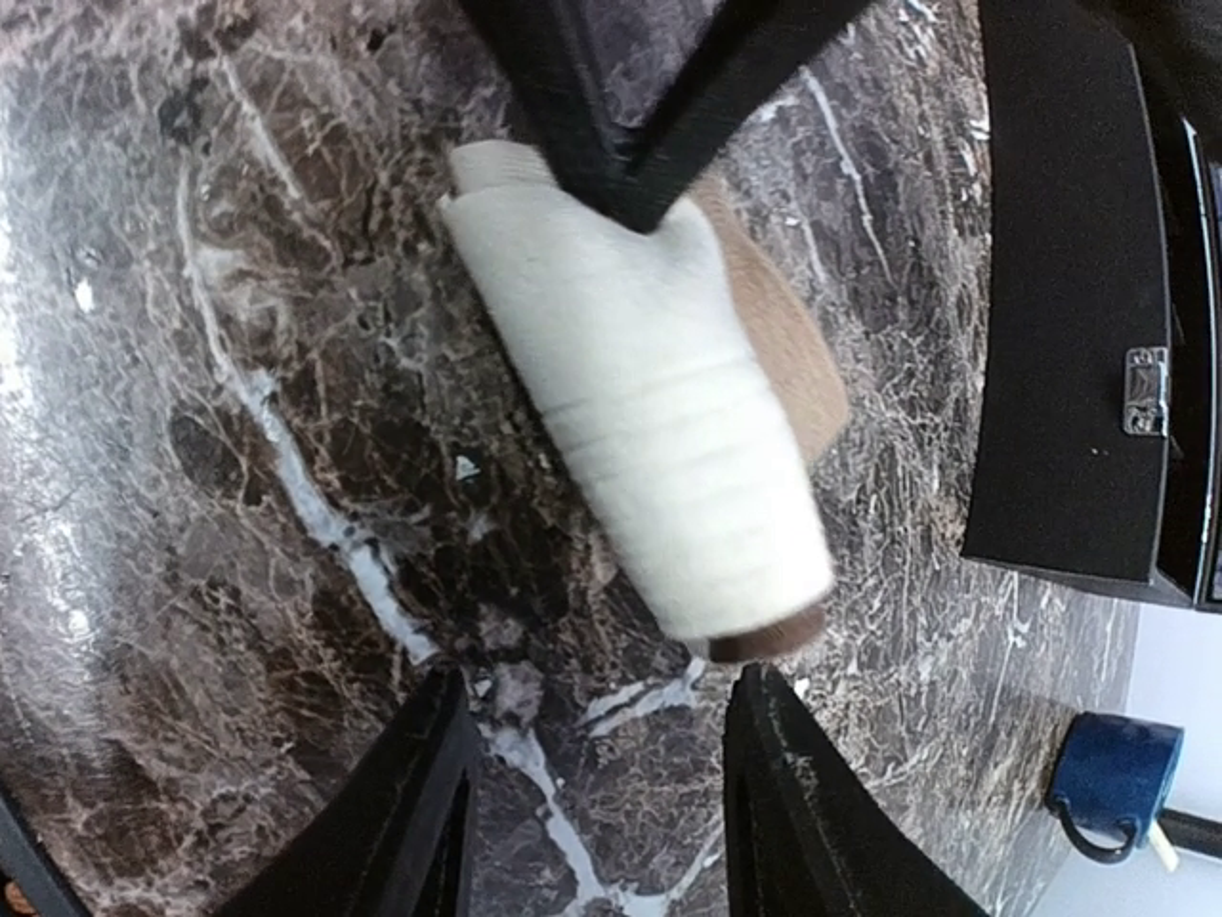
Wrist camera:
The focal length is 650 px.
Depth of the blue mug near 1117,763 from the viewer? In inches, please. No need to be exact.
Estimated at 12 inches.
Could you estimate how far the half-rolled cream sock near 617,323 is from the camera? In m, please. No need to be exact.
It's roughly 0.10 meters from the lens.
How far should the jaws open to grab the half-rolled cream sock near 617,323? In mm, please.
Somewhere near 35 millimeters.
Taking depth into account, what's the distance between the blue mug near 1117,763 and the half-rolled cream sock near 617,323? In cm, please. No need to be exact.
About 46 centimeters apart.
